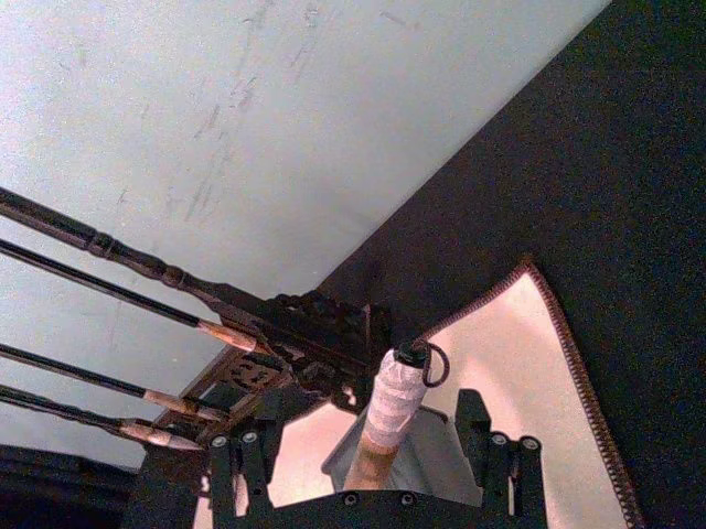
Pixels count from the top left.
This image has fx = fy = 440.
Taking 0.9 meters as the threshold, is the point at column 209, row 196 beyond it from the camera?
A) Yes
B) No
B

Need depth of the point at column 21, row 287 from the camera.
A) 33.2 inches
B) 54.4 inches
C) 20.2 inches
C

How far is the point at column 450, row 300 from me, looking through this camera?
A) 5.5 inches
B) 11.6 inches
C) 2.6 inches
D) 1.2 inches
B

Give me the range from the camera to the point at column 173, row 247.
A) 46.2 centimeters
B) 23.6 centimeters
A

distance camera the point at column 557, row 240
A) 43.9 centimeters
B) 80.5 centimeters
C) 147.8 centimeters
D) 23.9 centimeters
D

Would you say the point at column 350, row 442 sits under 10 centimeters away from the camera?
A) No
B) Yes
A

